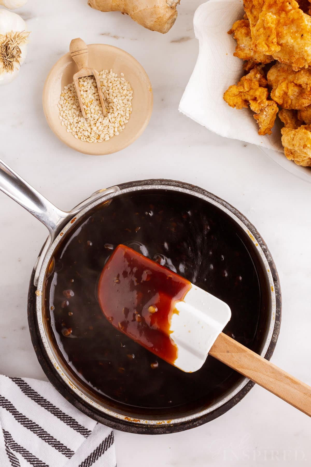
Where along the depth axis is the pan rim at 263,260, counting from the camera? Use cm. 34.7 centimetres
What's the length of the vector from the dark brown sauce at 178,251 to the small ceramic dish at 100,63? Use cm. 16.1 centimetres
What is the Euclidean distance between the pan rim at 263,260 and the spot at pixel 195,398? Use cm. 11.7 centimetres
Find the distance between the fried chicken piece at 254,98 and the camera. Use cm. 34.8 centimetres
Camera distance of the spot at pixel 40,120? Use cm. 39.3 centimetres
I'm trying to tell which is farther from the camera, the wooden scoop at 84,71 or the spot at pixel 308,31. the wooden scoop at 84,71
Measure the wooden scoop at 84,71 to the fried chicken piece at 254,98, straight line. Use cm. 13.1 centimetres
